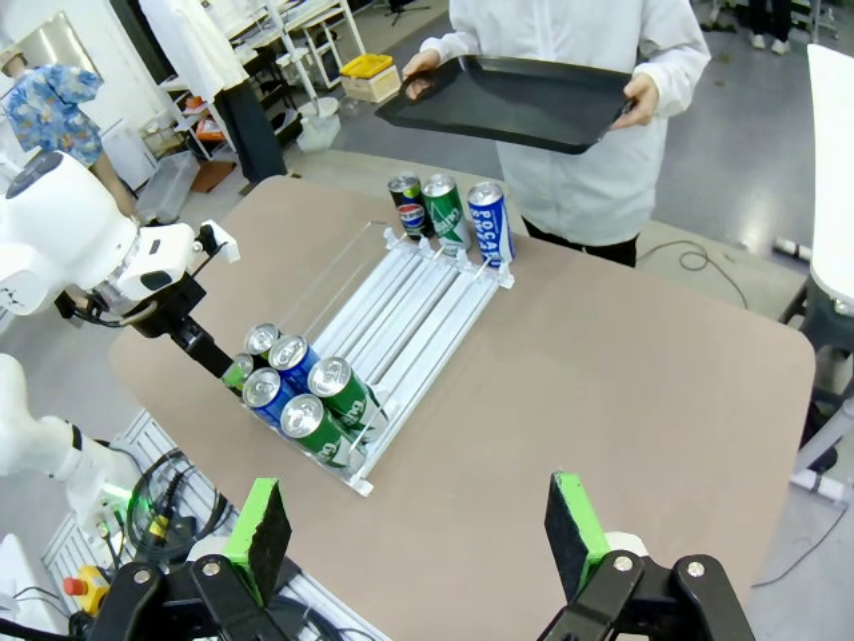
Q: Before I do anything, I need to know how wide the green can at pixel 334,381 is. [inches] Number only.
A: 1.9
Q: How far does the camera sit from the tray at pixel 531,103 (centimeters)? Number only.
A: 59.1
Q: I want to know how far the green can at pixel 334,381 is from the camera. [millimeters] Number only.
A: 520
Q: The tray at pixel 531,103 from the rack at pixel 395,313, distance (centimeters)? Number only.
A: 36.5
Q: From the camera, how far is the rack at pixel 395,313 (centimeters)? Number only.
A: 73.2
